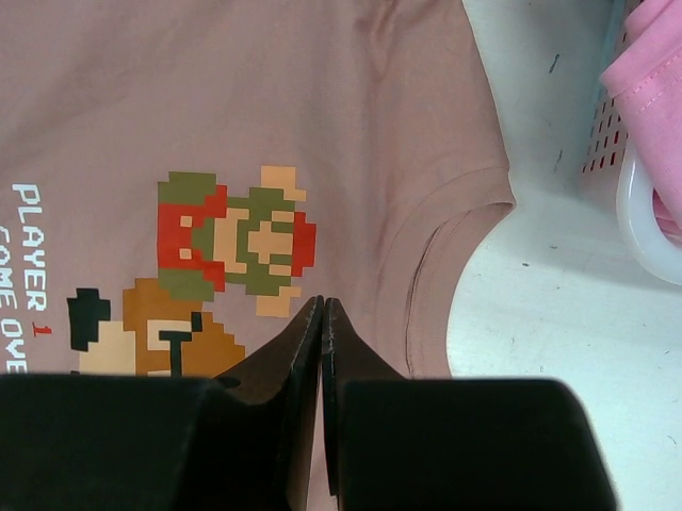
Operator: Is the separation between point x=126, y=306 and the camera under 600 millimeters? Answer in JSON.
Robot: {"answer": true}
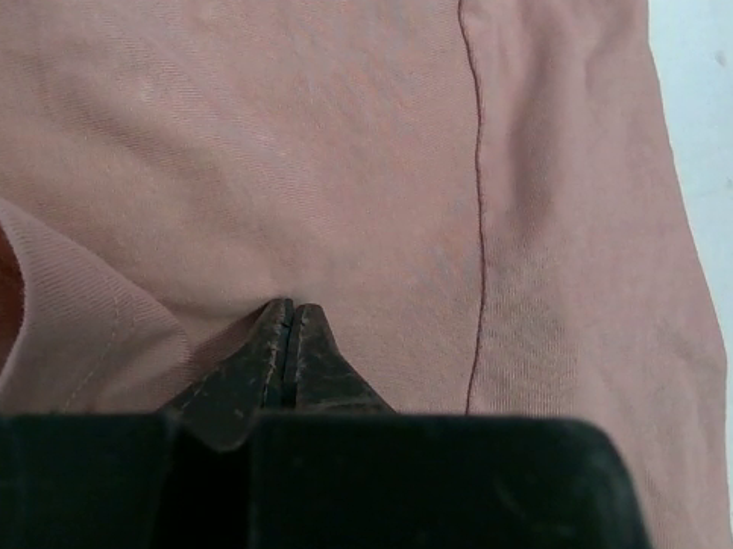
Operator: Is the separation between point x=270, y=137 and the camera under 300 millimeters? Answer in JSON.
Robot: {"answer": true}
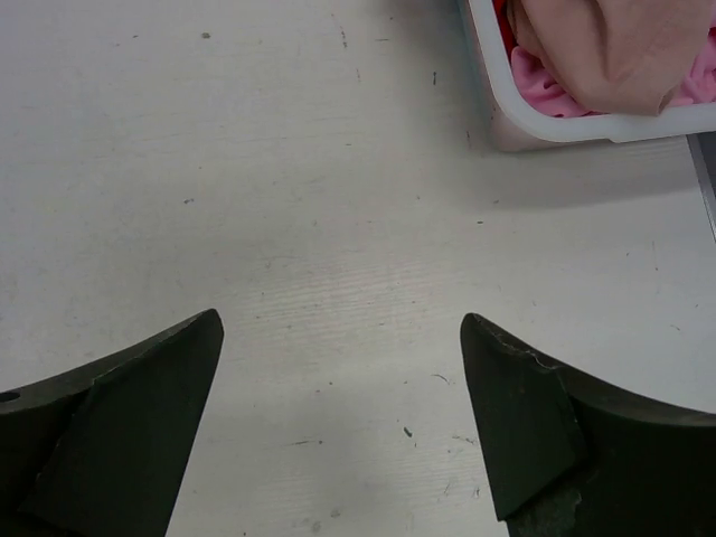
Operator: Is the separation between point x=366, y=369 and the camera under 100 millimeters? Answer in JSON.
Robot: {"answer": false}
